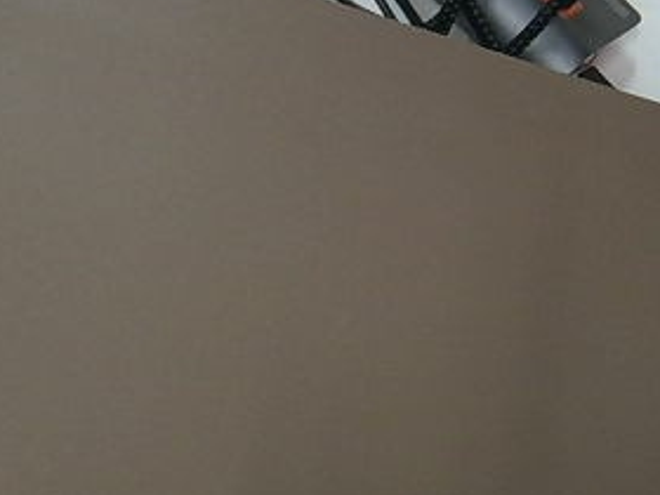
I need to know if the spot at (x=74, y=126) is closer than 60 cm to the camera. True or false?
true
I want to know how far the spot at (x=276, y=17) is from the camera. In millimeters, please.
about 345 mm
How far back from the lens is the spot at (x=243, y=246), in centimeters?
about 31.1 cm
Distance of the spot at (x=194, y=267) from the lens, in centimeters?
about 30.6 cm
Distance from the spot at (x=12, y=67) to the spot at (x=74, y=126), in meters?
about 0.027 m
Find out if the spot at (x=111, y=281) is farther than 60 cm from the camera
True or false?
false
